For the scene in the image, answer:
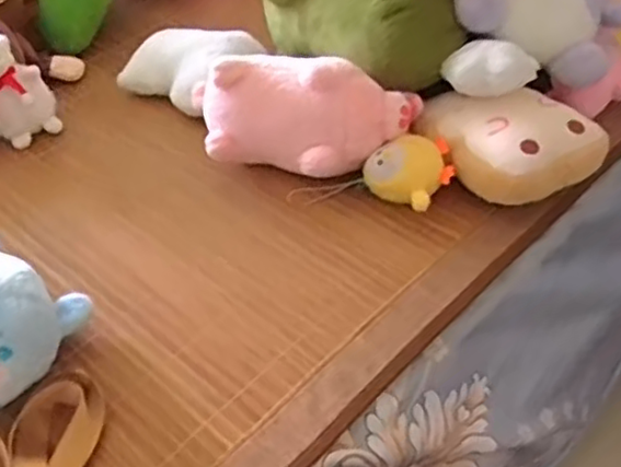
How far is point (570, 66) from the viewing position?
834mm

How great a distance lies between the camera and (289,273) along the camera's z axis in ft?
2.37

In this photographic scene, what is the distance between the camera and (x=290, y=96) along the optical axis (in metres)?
0.76

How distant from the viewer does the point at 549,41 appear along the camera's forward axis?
820mm

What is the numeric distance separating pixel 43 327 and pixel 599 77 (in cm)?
64.6

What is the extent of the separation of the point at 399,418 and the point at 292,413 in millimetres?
96

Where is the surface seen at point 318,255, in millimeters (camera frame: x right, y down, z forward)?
(8, 22, 741)

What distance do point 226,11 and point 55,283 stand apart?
23.42 inches

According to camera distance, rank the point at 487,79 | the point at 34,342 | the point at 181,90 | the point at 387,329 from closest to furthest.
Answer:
1. the point at 34,342
2. the point at 387,329
3. the point at 487,79
4. the point at 181,90

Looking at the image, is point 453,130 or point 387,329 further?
point 453,130

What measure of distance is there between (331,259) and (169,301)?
0.17m

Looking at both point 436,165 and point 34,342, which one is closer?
point 34,342

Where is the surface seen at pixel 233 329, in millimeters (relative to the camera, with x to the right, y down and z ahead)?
(-71, 89, 673)

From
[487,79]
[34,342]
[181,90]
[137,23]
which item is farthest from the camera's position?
[137,23]

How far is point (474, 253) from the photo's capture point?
0.74m

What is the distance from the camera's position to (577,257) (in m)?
0.80

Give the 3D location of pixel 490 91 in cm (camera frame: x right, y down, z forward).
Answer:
(18.8, -14.9, 77.0)

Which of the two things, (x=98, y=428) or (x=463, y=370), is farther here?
(x=463, y=370)

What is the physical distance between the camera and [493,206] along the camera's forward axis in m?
0.76

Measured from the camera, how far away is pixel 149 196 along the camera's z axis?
803mm

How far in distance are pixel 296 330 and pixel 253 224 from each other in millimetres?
143

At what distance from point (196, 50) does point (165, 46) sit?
0.144 ft

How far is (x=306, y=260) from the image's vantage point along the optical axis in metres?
0.73
